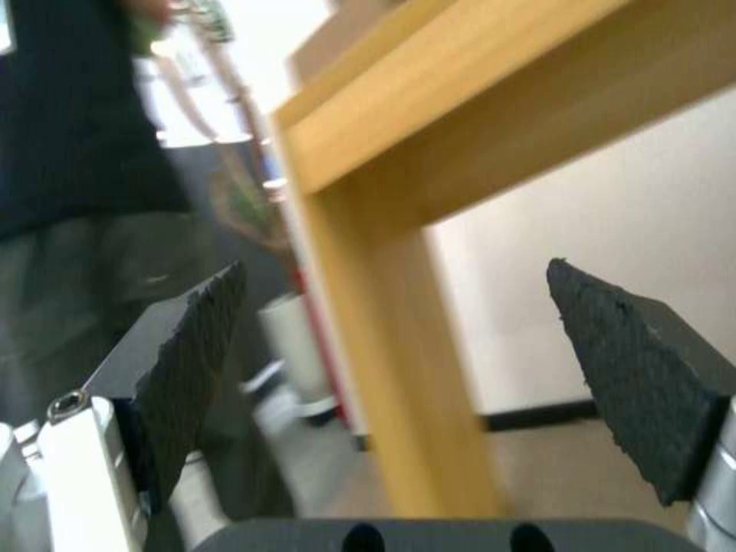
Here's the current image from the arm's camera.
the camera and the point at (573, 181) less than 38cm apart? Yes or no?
no

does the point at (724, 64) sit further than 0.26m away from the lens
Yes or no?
yes

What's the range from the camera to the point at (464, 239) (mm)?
1084mm

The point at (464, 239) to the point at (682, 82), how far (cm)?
59cm

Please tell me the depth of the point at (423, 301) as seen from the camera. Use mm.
606mm

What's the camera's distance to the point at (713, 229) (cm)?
79cm

